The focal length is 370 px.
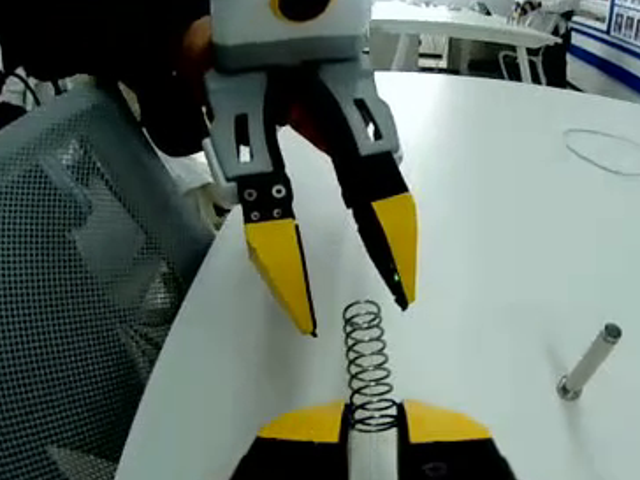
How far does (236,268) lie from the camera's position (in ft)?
0.909

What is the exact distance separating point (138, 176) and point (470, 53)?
2.750 metres

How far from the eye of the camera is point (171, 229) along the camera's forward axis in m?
0.281

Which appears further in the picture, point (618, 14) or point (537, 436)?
point (618, 14)

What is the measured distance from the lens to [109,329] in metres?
0.215

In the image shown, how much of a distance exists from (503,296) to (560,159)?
267 mm

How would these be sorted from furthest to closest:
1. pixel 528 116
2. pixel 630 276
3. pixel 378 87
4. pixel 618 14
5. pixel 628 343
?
pixel 618 14 → pixel 378 87 → pixel 528 116 → pixel 630 276 → pixel 628 343

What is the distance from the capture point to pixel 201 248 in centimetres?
30.5

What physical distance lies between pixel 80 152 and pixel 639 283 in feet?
1.434

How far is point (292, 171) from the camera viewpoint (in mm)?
389

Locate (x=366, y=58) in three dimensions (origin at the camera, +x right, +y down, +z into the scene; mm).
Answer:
(22, -97, 180)

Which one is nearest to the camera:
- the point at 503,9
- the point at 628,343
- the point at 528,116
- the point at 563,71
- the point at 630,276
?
the point at 628,343

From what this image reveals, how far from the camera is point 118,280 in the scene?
23.1 centimetres

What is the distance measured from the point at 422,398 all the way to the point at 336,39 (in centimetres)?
18.9

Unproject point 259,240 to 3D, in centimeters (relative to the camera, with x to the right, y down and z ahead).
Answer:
(-2.4, 0.0, 14.4)

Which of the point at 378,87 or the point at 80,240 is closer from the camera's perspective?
the point at 80,240

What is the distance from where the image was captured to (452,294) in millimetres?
239

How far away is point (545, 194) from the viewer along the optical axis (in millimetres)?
325

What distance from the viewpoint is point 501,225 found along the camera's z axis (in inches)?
11.45

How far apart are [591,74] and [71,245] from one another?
13.765 feet

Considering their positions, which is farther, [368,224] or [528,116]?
[528,116]

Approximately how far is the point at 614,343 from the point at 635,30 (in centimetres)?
350.4

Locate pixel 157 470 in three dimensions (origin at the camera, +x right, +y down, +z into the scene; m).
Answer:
(-0.092, 0.121, 0.157)
